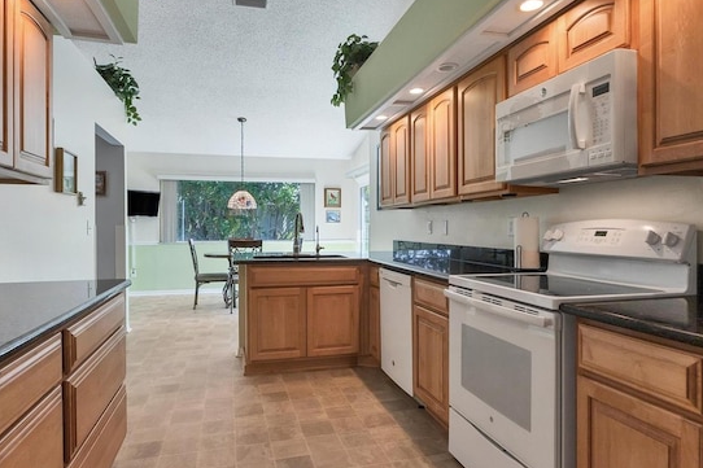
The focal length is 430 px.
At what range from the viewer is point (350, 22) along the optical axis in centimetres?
400

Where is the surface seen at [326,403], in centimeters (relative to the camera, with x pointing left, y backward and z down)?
(16, -281, 110)

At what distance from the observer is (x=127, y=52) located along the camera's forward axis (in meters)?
4.43

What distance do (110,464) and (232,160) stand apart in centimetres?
622

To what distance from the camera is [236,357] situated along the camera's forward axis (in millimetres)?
3836

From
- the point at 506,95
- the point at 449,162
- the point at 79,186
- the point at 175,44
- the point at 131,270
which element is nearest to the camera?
the point at 506,95

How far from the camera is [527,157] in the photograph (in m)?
1.93

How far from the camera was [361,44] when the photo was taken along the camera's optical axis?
12.3ft

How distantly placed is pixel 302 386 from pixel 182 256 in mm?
4827

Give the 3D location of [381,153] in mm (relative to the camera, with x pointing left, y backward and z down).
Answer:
(-270, -3861, -712)

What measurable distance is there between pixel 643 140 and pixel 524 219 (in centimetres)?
84

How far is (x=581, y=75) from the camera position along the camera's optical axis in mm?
1591

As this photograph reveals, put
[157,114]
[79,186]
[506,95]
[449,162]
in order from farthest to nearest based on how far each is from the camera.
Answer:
[157,114], [79,186], [449,162], [506,95]

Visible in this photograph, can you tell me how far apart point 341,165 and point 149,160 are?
10.5 ft

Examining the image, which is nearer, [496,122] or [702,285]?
[702,285]

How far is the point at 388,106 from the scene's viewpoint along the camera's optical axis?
10.5 ft

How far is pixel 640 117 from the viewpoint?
147 centimetres

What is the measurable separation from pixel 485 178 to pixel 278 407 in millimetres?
1883

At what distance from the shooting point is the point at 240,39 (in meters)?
4.27

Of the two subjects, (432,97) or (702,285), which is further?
(432,97)

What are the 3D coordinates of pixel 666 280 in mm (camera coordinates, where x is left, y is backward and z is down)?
(-1126, -1555, 168)

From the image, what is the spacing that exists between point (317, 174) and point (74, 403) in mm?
6605

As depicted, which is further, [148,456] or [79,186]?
[79,186]
